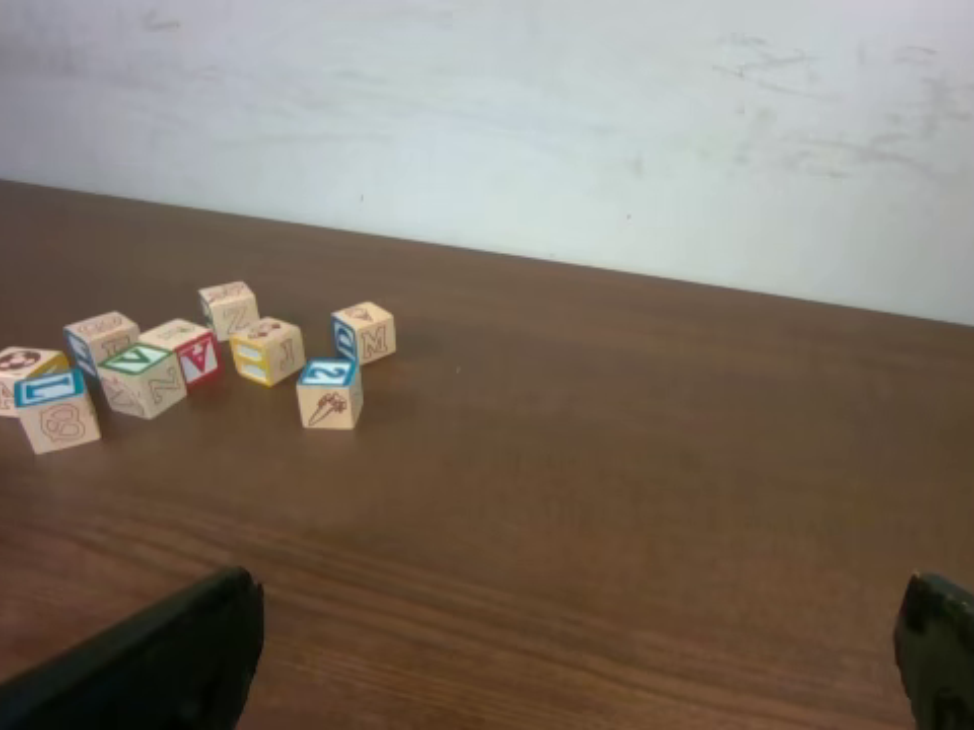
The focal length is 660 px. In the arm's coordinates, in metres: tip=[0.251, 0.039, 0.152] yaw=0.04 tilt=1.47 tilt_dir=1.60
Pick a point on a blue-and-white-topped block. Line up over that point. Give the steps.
Blue-and-white-topped block: pixel (331, 390)
Going straight down, the gripper lands: below the image
Error right in the image ~ -0.132 m
Error up in the image ~ 0.250 m
Image right, in the arm's axes = (cos(yaw), sin(yaw)) = (cos(0.04), sin(0.04)) = (0.999, 0.040)
Image up, in the arm's axes = (-sin(yaw), cos(yaw)) = (-0.040, 0.999)
Move = error right * image right + error up * image up = -0.132 * (0.999, 0.040) + 0.250 * (-0.040, 0.999) = (-0.142, 0.244) m
Target = tip + move = (0.251, 0.039) + (-0.142, 0.244) = (0.109, 0.283) m
Length of the move = sqrt((-0.142)**2 + 0.244**2) = 0.282 m
Lined up to begin with (within 0.02 m)? 0.282 >= 0.02, so no
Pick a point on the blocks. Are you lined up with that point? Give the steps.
Blocks: pixel (266, 349)
Going straight down, the gripper lands: below the image
Error right in the image ~ -0.186 m
Error up in the image ~ 0.292 m
Image right, in the arm's axes = (cos(yaw), sin(yaw)) = (cos(0.04), sin(0.04)) = (0.999, 0.040)
Image up, in the arm's axes = (-sin(yaw), cos(yaw)) = (-0.040, 0.999)
Move = error right * image right + error up * image up = -0.186 * (0.999, 0.040) + 0.292 * (-0.040, 0.999) = (-0.197, 0.284) m
Target = tip + move = (0.251, 0.039) + (-0.197, 0.284) = (0.054, 0.323) m
Length of the move = sqrt((-0.197)**2 + 0.284**2) = 0.346 m
Lined up (within 0.02 m)? 0.346 >= 0.02, so no
